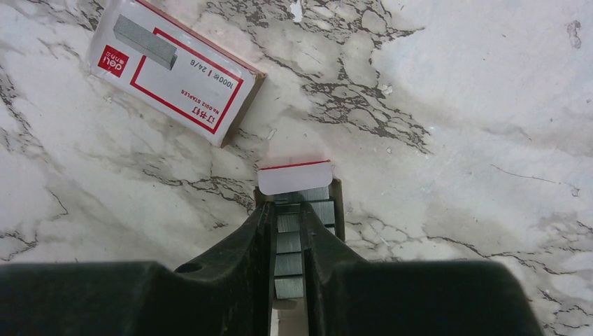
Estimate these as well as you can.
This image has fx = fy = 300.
What depth would a depth sensor at the camera report for point (438, 38)? Reply in plain English.
As far as I can tell, point (438, 38) is 13.9 centimetres from the camera.
What's the length of the vector from point (317, 49) to point (215, 143)? Reply in plain English.
The distance of point (317, 49) from point (215, 143) is about 6.4 centimetres.
Hey, which is nearer the camera, point (176, 260) or point (317, 49)? Reply in plain English.
Of point (317, 49) and point (176, 260), the one nearer the lens is point (317, 49).
How far from the camera would you say point (70, 153) is? Reply in plain English.
In this image, the depth of point (70, 153) is roughly 15.4 centimetres.
